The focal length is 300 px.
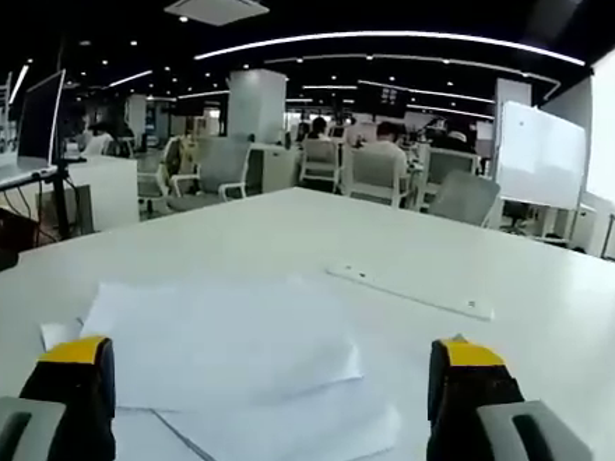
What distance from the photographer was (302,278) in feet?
1.528

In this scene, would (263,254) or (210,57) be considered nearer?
(263,254)

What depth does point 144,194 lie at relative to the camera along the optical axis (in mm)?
2255

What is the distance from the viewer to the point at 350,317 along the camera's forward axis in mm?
374

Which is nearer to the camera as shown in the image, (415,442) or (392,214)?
(415,442)

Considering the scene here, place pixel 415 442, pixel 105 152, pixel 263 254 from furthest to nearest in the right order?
pixel 105 152, pixel 263 254, pixel 415 442

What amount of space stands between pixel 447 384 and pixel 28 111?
1.046 metres

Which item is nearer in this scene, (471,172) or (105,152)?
(471,172)

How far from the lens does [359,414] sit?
0.220 meters

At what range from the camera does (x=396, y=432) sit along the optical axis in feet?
0.658

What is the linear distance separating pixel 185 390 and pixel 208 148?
101.02 inches

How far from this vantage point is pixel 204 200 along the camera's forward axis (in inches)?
86.70

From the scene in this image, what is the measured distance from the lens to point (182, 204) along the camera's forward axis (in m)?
2.075

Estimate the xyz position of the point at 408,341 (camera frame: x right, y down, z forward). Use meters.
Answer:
(0.128, 0.137, 0.331)

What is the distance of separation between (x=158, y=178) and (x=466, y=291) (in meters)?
2.389

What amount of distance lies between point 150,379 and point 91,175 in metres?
1.899

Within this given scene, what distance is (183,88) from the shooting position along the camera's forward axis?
467.5 cm

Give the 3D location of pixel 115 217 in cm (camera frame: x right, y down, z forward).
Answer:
(-136.2, -7.8, 177.3)

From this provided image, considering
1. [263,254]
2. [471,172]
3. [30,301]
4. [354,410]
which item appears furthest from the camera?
[471,172]

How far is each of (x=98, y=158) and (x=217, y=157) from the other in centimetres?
103.5

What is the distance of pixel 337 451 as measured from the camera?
17.9 centimetres

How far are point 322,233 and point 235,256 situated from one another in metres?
0.234

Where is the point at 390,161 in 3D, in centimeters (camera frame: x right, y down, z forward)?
(68.1, -54.7, 226.7)
